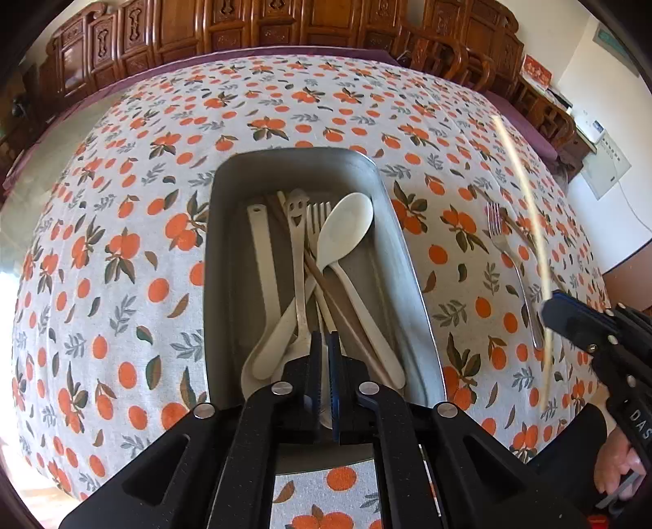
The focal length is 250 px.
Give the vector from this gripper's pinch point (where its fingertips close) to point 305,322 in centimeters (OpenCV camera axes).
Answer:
(-1.3, -0.4, 3.5)

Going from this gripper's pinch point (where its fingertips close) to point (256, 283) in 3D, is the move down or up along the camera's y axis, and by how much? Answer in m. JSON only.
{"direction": "up", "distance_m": 0.030}

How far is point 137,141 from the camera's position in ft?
0.796

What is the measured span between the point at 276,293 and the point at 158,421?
135 mm

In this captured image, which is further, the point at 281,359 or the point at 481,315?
the point at 481,315

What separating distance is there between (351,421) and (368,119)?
1.171 ft

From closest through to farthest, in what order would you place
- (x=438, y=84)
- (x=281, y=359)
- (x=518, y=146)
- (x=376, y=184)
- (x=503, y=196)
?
(x=281, y=359), (x=376, y=184), (x=503, y=196), (x=518, y=146), (x=438, y=84)

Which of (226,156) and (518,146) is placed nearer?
(226,156)

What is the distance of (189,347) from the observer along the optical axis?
157 millimetres

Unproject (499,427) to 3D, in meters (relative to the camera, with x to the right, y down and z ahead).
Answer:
(0.157, 0.136, 0.154)

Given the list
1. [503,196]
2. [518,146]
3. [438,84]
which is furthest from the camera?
[438,84]

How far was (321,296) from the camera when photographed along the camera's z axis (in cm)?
17.6

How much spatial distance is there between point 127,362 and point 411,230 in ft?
0.894

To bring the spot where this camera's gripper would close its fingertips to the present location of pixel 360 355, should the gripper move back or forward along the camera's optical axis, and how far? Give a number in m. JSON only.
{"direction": "forward", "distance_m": 0.035}

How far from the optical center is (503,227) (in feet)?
0.817

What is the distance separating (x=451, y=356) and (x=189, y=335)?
20.4 cm

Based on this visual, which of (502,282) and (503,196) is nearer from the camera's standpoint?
(502,282)

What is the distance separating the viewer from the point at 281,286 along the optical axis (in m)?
0.183

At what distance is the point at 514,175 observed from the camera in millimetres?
313

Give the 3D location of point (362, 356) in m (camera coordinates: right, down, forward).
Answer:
(0.026, 0.055, 0.165)

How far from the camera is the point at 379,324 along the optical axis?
0.182 m

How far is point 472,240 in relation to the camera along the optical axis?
0.231 m

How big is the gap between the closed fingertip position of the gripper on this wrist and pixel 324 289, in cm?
5.4

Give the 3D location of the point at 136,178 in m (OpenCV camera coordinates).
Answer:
(-0.221, -0.115, 0.215)

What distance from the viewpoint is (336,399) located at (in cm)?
7.7

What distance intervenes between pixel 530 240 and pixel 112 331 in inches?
18.64
